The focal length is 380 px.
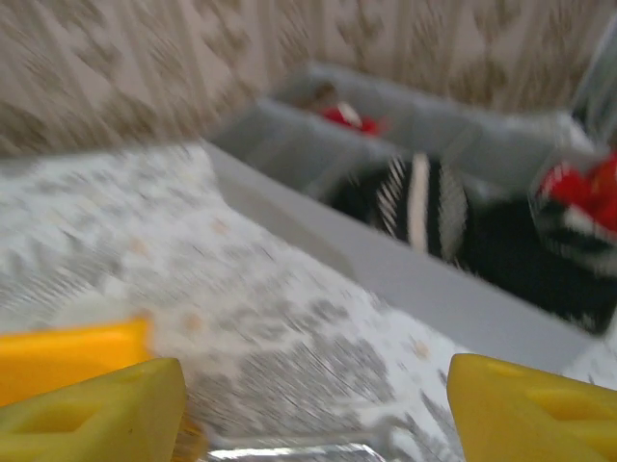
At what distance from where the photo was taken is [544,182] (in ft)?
0.91

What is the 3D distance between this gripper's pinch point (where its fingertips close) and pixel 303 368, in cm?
18.3

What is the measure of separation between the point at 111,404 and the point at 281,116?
0.31 m

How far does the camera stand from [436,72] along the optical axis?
1.410ft

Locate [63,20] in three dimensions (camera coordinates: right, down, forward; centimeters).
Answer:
(-25.1, -21.3, 37.6)

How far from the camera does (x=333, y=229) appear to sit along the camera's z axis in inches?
10.44

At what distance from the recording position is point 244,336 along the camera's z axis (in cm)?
28.5

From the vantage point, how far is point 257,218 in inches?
13.63

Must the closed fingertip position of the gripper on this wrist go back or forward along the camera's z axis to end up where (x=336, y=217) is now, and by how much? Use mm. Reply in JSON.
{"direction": "forward", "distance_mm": 157}

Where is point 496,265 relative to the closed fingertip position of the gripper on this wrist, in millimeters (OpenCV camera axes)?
(102, -16, 114)

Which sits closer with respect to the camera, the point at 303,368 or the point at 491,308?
the point at 491,308

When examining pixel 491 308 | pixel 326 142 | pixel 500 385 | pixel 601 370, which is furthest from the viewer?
pixel 326 142

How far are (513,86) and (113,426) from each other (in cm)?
51.3

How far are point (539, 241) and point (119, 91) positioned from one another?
0.45 m

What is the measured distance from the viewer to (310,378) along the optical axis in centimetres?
26.0

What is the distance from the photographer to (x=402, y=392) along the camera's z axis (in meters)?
0.25

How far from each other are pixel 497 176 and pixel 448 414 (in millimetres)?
197

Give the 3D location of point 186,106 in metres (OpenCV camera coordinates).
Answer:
(-0.150, -0.150, 0.452)

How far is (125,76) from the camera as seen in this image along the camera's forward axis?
42.2cm

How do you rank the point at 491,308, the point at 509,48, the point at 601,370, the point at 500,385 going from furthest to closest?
1. the point at 509,48
2. the point at 601,370
3. the point at 491,308
4. the point at 500,385

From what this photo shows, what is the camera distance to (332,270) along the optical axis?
317 millimetres

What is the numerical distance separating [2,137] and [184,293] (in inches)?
14.70

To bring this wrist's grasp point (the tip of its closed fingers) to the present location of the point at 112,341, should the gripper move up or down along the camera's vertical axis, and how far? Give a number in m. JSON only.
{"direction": "down", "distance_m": 0.027}

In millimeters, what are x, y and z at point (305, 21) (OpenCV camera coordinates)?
(-6, -215, 384)

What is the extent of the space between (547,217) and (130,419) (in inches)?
9.33

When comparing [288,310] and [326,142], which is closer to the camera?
[288,310]

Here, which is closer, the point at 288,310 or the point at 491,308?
the point at 491,308
